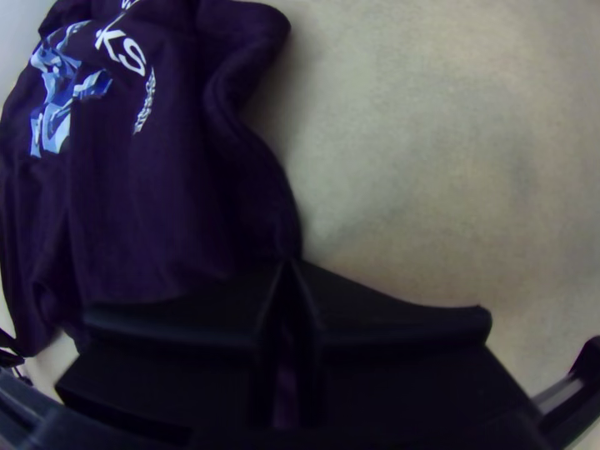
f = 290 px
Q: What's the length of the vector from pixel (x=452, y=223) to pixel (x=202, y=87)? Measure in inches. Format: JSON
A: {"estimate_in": 4.4}
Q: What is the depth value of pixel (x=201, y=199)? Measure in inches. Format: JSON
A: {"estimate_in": 4.1}
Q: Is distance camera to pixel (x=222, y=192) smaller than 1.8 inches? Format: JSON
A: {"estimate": false}
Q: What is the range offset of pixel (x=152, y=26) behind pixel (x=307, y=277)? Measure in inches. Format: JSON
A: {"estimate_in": 1.2}
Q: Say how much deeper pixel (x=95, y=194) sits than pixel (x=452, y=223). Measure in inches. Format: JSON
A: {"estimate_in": 1.7}
